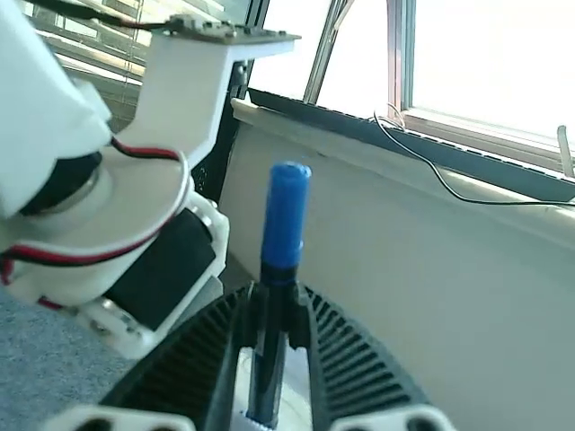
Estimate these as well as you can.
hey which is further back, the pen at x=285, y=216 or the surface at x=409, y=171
the surface at x=409, y=171
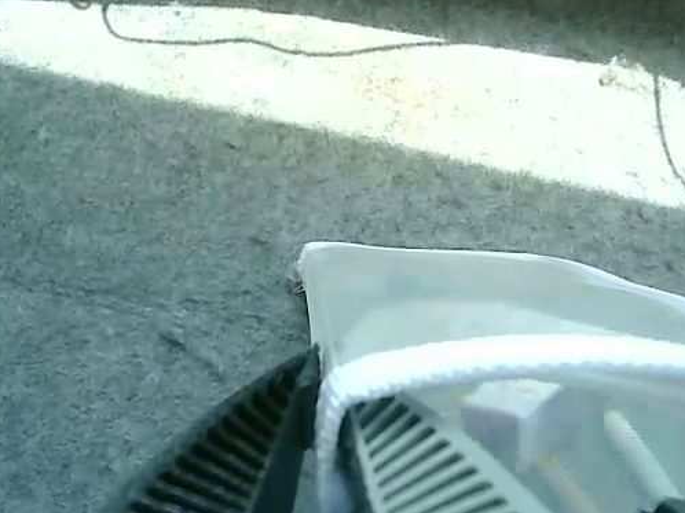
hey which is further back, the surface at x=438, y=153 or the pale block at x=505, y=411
the surface at x=438, y=153
